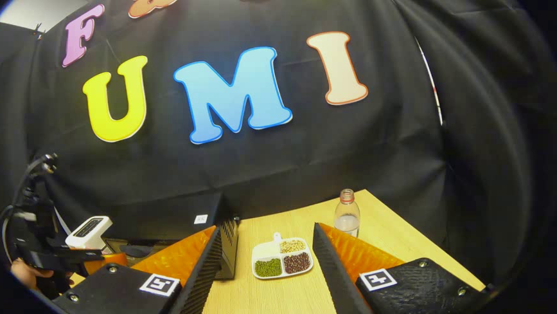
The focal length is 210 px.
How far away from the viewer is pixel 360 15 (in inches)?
24.28

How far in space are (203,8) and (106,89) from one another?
51.9 cm

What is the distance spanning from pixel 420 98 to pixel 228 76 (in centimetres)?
78.3

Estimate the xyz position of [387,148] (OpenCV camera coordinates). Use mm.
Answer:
(437, -32, 747)

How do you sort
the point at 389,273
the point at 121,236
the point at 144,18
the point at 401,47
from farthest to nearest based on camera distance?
the point at 401,47 > the point at 144,18 > the point at 121,236 > the point at 389,273

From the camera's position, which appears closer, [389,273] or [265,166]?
[389,273]

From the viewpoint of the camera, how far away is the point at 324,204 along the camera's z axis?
75.5 cm

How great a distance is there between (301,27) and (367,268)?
2.611 ft

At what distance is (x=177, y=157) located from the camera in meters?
0.651

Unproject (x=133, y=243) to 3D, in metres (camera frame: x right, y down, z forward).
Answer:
(-0.341, 0.248, 0.367)

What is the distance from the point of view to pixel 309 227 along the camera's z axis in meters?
0.627

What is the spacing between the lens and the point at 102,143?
57.4 centimetres

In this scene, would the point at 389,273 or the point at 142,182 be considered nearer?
the point at 389,273

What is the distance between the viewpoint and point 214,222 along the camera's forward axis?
44.7 centimetres

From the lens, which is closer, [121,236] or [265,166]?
[121,236]

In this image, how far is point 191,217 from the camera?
1.525ft

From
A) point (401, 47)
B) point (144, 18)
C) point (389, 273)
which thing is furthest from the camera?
point (401, 47)

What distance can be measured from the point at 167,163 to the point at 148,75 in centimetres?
36.7

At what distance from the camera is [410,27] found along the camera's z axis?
622mm

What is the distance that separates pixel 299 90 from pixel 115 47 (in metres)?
0.761

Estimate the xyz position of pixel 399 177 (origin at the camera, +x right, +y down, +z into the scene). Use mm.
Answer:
(508, 106, 752)

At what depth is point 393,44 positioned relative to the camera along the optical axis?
64.3 cm

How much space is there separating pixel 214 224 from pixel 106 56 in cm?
82.7
